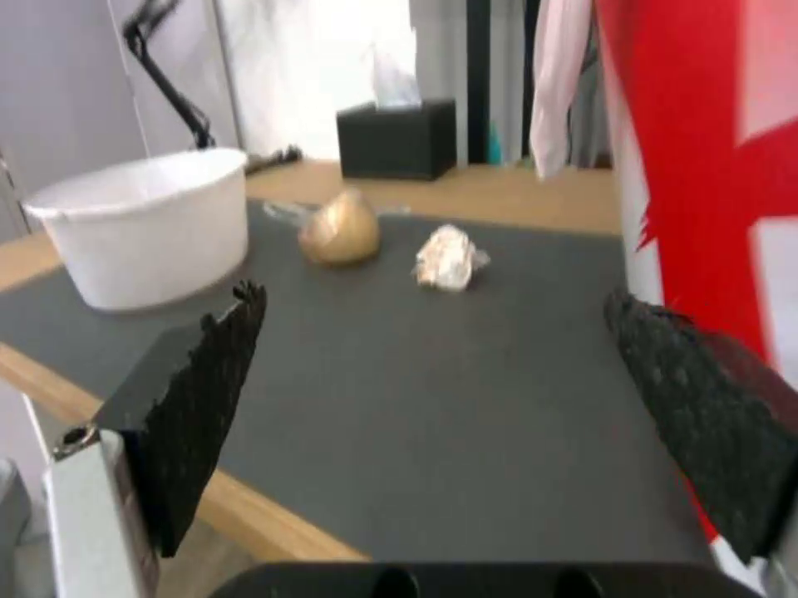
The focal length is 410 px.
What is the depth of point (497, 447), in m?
0.251
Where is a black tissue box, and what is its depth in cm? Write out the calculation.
Position in the image: (391, 142)
Opposite edges: (339, 143), (455, 139)
Span in pixels = sqrt((455 - 339)^2 + (143 - 139)^2) = 116 px
Physical span ≈ 22.7 cm
Distance = focal length * physical span / span in pixels = 410 * 22.7 / 116 = 80.2 cm
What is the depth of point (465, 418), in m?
0.272
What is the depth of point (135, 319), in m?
0.418
